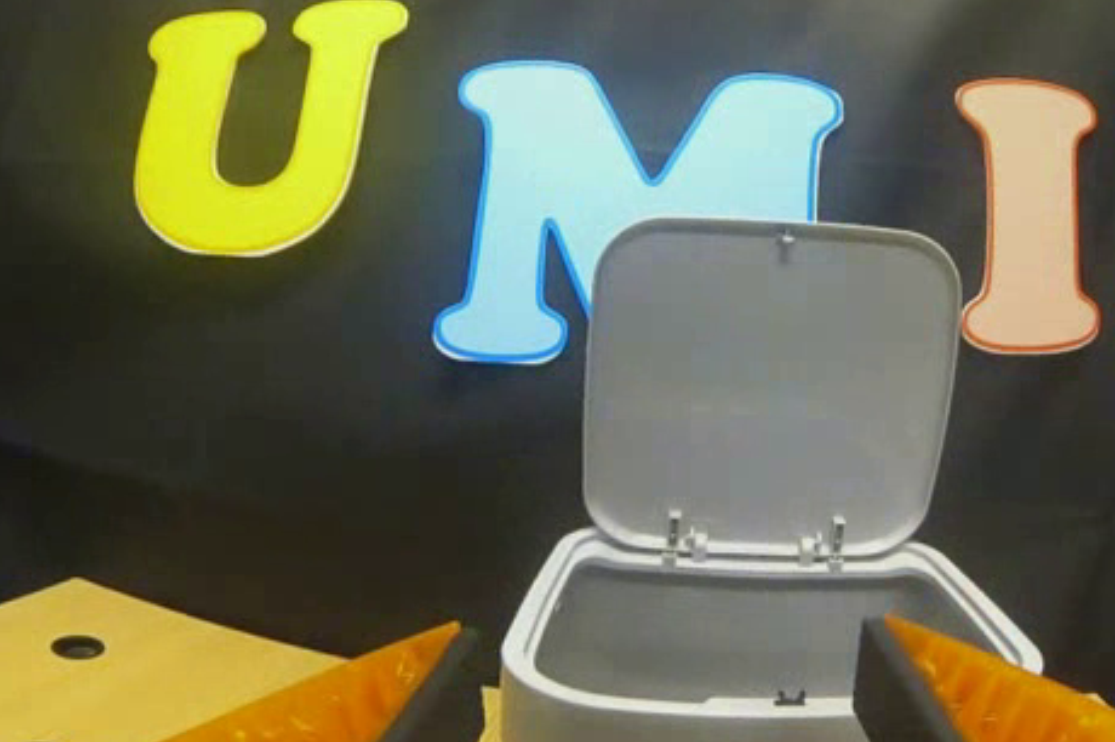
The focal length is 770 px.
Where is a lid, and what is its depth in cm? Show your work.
Location: (772, 347)
Opposite edges: (587, 379), (948, 399)
Size in pixels = sqrt((948 - 587)^2 + (399 - 379)^2) = 362 px
True size: about 19.4 cm
Distance = focal length * true size / size in pixels = 770 * 19.4 / 362 = 41.3 cm
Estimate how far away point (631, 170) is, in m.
0.654
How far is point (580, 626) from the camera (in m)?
0.385
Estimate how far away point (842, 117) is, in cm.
66.9
